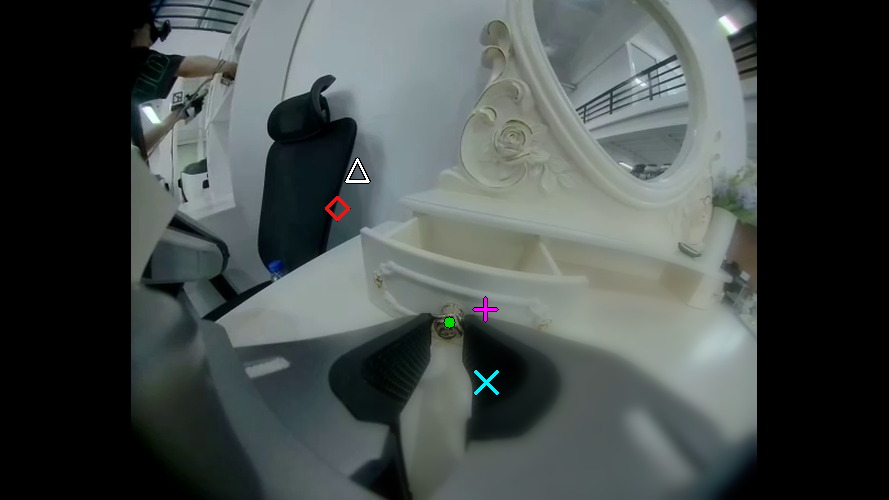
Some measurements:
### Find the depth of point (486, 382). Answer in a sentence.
The depth is 2.5 in.

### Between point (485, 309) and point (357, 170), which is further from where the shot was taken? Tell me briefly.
point (357, 170)

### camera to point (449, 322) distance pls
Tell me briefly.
Looks like 3.5 in.

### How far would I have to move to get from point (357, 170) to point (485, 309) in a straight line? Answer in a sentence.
I get 19.5 in.

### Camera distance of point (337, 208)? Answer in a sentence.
That's 19.3 in.

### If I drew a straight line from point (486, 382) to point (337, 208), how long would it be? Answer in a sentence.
I get 23.6 in.

